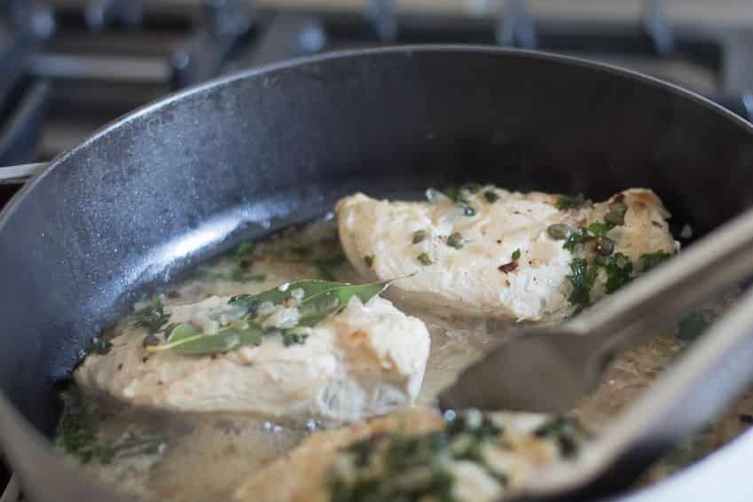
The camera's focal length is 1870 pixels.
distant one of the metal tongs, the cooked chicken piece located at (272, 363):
The cooked chicken piece
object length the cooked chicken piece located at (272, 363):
5.3 inches
